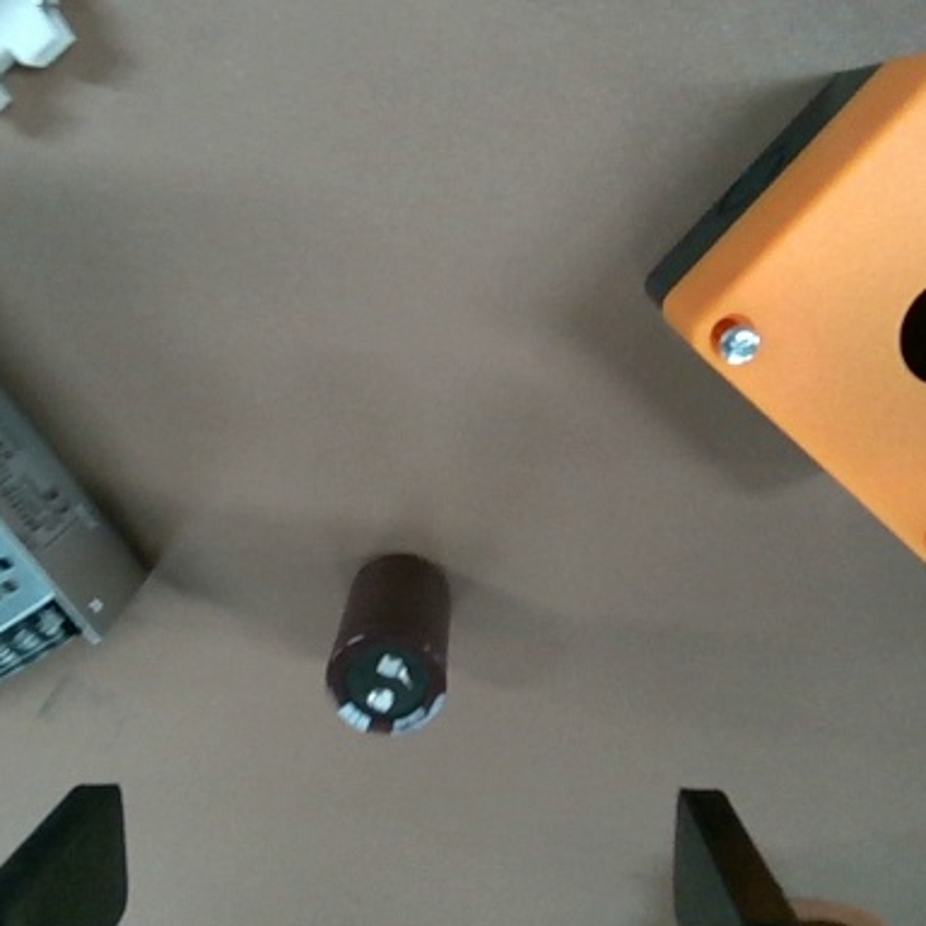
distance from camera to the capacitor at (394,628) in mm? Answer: 228
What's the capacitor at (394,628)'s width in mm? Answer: 28
